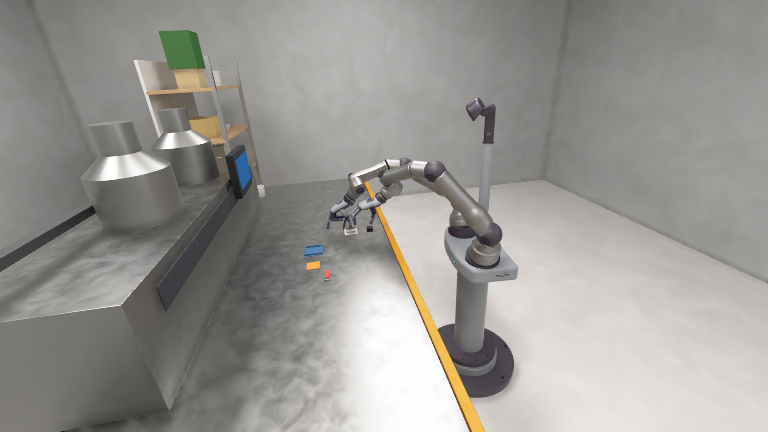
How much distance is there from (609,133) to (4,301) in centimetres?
480.8

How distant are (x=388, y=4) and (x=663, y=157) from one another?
3.360 meters

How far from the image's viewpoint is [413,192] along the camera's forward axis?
189.96 inches

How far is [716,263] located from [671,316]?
107.2cm

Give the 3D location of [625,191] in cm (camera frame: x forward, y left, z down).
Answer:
(371.4, -273.0, -27.7)

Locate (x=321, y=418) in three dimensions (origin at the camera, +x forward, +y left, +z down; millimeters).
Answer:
(835, 159, 515)

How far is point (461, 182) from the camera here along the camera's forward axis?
193.04 inches

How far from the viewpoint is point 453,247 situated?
5.603ft

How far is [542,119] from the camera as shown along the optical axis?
474.8 centimetres

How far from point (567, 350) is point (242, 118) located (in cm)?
404.8

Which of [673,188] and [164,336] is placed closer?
[164,336]

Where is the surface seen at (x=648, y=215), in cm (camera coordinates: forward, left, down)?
(347.6, -279.9, -0.5)

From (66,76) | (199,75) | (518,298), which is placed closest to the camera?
(518,298)

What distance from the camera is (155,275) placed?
88.7cm

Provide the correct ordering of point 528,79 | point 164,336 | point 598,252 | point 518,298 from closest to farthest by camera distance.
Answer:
point 164,336 < point 518,298 < point 598,252 < point 528,79

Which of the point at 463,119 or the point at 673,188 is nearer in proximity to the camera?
the point at 673,188

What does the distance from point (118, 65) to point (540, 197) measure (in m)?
5.296

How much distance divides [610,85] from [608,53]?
1.166 feet

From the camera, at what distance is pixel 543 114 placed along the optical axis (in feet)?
15.489

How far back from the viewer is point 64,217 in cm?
100.9

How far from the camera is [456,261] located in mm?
1628

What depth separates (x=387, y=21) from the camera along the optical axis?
12.820 feet

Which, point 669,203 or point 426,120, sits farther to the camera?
point 426,120
